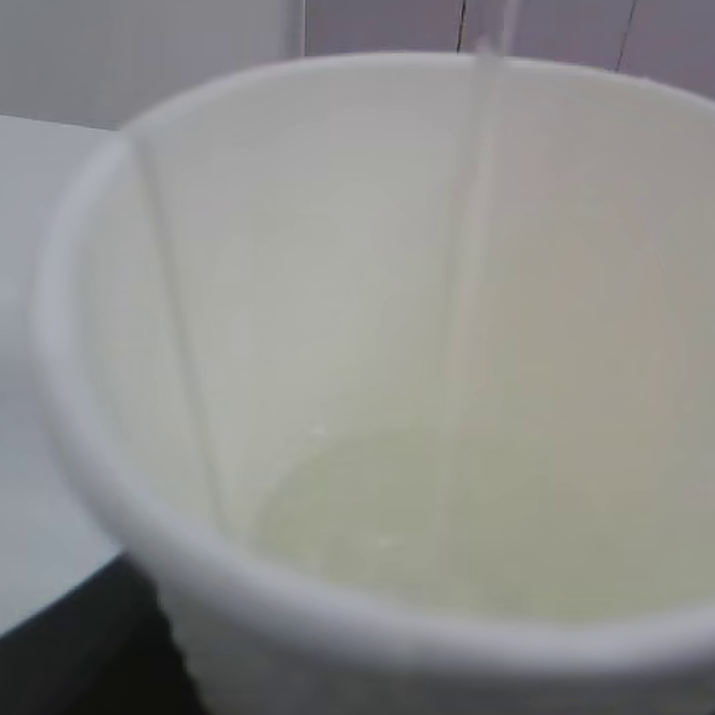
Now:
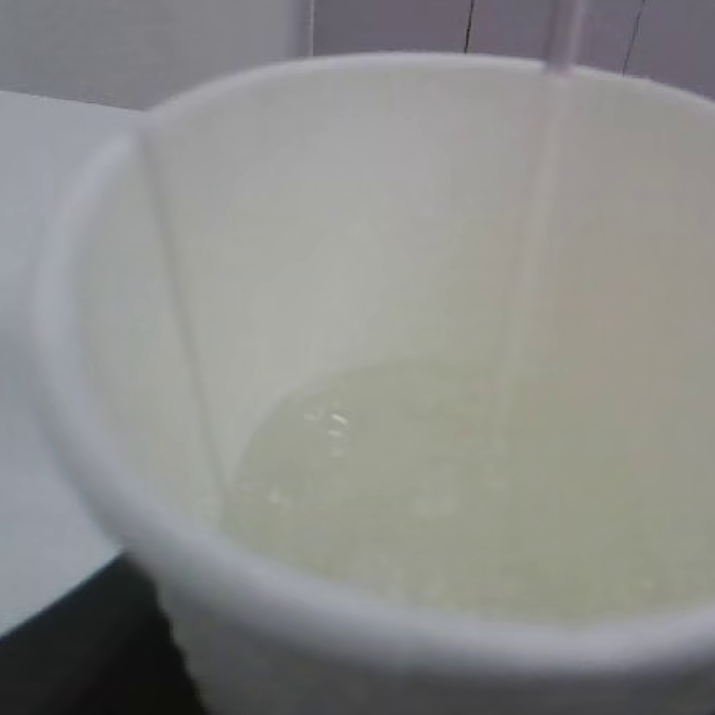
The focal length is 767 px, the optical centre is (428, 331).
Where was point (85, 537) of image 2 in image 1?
[75, 560]
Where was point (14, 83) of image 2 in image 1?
[6, 105]
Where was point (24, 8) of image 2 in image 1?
[16, 31]
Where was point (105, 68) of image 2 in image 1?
[97, 89]
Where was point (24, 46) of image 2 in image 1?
[16, 68]
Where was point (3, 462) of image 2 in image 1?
out of view
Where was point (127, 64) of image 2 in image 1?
[119, 86]
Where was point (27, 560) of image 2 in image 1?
[17, 584]
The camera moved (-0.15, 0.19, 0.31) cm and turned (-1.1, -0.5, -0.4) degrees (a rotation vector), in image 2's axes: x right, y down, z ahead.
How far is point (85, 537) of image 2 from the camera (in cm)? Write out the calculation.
In image 1: (75, 560)
Lens distortion: small
Corrected for the turn = (75, 560) rotated by (1.1, 0.5, 0.4) degrees = (83, 541)
Shift in y = 541 - 537 = 4 px, too small to triangulate
Depth ~ 24.1 cm
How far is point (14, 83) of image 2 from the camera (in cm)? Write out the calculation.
In image 1: (6, 105)
Lens distortion: small
Corrected for the turn = (6, 105) rotated by (1.1, 0.5, 0.4) degrees = (14, 87)
Shift in y = 87 - 83 = 4 px, too small to triangulate
Depth ~ 69.9 cm
